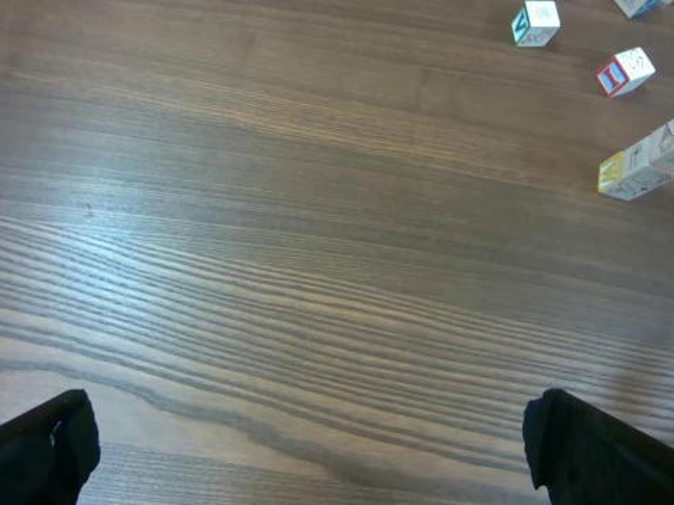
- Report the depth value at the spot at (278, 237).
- 0.379m
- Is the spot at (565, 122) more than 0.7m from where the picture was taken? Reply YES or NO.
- NO
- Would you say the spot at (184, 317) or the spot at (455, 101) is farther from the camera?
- The spot at (455, 101)
